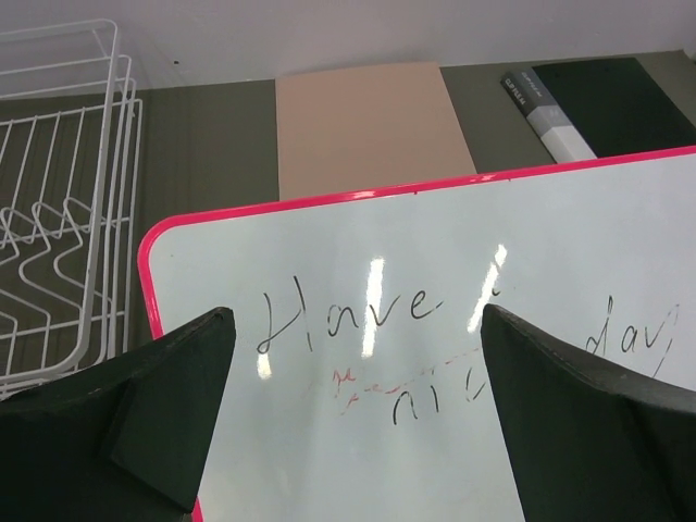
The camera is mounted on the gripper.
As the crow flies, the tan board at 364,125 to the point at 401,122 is 4.9 centimetres.
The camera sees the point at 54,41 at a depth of 50.2 centimetres.
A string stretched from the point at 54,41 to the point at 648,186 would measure 63.7 centimetres.
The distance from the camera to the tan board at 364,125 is 55.6 centimetres.
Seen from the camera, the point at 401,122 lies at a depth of 55.8 centimetres.
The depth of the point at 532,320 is 29.0 centimetres.
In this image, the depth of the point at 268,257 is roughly 24.9 centimetres.
